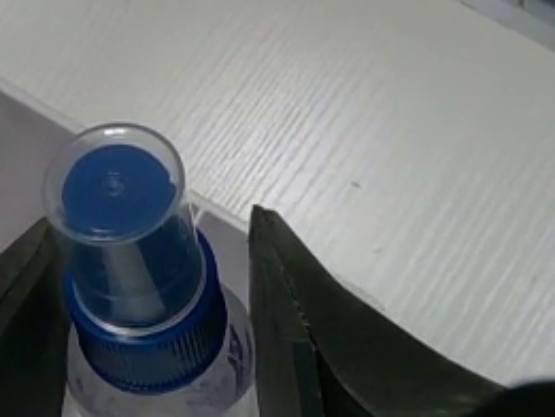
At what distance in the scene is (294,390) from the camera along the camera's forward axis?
0.285 feet

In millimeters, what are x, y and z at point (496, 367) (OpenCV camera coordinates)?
(64, 46, 260)

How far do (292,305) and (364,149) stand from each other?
0.178 metres

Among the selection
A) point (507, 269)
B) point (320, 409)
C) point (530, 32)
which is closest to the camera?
point (320, 409)

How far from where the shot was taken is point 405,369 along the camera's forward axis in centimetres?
8.2

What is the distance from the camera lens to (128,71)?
11.38 inches

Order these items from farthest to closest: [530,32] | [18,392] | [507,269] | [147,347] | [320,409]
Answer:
[530,32], [507,269], [147,347], [18,392], [320,409]

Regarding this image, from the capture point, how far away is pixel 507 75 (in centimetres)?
27.3

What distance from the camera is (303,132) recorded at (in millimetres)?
278

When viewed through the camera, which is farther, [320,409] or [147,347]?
[147,347]

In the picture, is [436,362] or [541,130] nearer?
[436,362]

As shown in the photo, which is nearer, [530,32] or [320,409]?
[320,409]

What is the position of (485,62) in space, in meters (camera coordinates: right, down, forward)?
(0.067, -0.047, 0.275)

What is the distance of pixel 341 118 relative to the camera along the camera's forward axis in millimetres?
278

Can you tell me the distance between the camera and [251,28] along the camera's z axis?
11.28 inches

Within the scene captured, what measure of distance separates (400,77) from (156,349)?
177mm

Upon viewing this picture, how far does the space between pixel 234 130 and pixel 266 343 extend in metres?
0.170

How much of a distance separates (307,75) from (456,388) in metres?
0.213

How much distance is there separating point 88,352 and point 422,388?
65mm

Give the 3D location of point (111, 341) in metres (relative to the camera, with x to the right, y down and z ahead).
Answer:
(-0.024, 0.019, 0.122)

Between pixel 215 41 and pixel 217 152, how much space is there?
0.129 ft

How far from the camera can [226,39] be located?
287 millimetres

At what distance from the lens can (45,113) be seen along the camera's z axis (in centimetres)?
17.5
